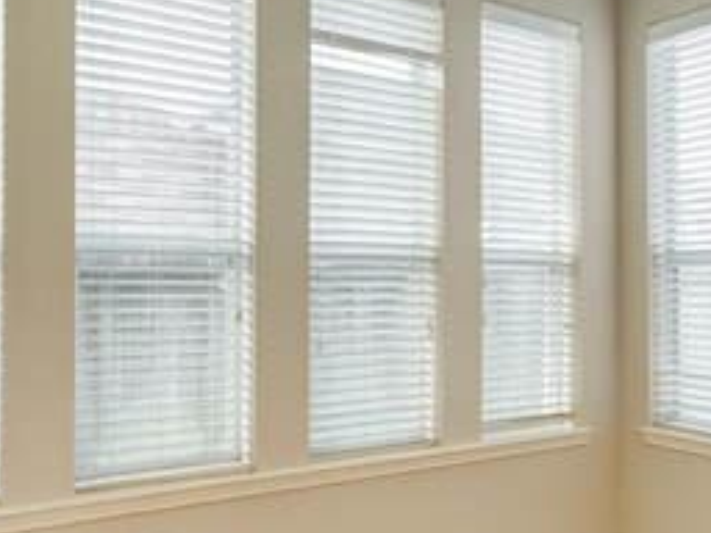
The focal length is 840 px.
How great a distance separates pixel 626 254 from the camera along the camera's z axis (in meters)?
4.03

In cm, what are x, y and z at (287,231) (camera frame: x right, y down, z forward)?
(-24, -13, 311)

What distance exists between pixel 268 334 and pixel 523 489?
4.85 feet

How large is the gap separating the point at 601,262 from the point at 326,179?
156 cm

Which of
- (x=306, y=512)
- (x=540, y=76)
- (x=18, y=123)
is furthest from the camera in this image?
(x=540, y=76)

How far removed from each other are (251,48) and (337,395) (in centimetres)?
133

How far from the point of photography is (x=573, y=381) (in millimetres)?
3938

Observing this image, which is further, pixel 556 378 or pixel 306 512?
pixel 556 378

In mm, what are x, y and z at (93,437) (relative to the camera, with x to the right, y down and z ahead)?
(-846, 558, 2784)

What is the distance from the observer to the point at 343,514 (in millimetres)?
3238

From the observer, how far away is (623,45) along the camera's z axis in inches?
160

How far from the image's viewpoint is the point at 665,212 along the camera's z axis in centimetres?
386

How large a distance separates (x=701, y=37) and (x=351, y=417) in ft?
7.57

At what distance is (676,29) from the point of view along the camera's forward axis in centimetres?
380

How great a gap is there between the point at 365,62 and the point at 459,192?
0.67m

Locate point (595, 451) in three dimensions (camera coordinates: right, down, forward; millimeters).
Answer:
(1169, 893, 3967)

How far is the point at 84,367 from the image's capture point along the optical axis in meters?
2.76

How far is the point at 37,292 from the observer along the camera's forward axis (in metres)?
2.66

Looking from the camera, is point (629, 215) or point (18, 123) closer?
point (18, 123)

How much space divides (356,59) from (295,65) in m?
0.29

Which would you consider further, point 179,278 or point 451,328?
point 451,328

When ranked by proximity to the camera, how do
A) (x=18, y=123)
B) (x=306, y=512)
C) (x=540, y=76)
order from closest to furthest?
(x=18, y=123), (x=306, y=512), (x=540, y=76)

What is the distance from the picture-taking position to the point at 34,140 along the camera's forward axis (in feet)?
8.75
